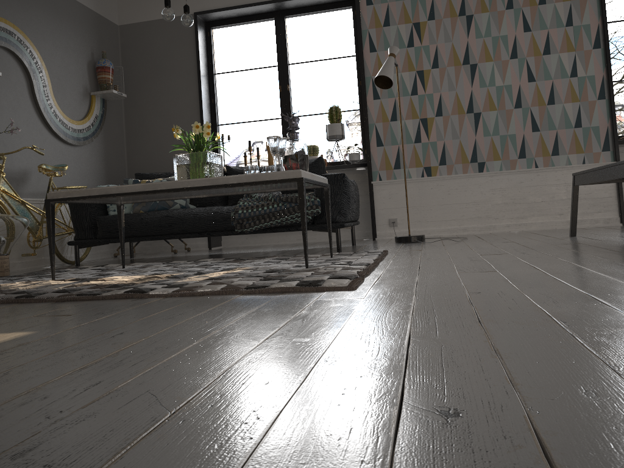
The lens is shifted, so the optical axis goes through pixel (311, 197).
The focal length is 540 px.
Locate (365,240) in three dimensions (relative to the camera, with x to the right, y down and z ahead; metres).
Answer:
(0.55, 0.45, 5.61)

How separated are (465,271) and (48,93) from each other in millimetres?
4194

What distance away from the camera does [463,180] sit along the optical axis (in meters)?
5.34

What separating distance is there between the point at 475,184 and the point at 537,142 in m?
0.71

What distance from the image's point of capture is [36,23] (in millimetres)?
4846

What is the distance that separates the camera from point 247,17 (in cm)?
607

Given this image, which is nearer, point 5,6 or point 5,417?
point 5,417

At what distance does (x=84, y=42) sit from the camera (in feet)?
18.1

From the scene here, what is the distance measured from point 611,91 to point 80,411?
5.45 m

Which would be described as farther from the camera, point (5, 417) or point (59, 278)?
point (59, 278)

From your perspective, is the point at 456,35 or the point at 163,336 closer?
the point at 163,336

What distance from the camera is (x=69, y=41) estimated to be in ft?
17.3

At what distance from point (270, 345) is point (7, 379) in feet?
1.65

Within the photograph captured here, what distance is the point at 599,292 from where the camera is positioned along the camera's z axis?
1.51 m

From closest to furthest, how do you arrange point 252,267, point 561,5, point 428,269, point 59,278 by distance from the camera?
point 428,269
point 252,267
point 59,278
point 561,5

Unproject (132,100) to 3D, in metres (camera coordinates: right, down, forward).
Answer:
(-2.04, -1.10, 6.12)

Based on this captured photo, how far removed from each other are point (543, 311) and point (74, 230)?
438 centimetres

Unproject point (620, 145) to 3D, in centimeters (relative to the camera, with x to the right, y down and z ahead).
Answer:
(293, -49, 513)

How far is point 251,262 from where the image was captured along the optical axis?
3326 millimetres

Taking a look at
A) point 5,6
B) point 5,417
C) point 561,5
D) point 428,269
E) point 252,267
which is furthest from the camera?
point 561,5

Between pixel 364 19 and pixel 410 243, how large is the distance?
2499 millimetres

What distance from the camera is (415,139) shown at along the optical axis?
17.9 feet

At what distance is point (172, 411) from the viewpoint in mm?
774
